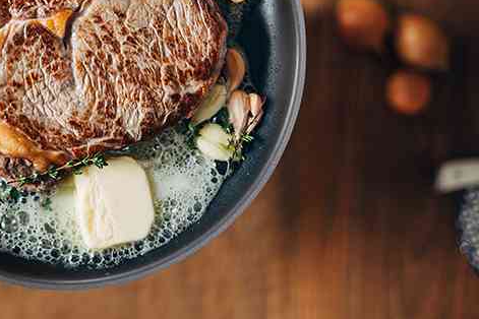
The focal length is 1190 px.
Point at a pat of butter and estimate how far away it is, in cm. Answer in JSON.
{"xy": [113, 203], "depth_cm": 70.7}
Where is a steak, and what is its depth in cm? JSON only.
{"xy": [79, 53], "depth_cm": 69.5}
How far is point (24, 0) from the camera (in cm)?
69.9
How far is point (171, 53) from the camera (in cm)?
70.4
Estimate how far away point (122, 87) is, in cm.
69.8
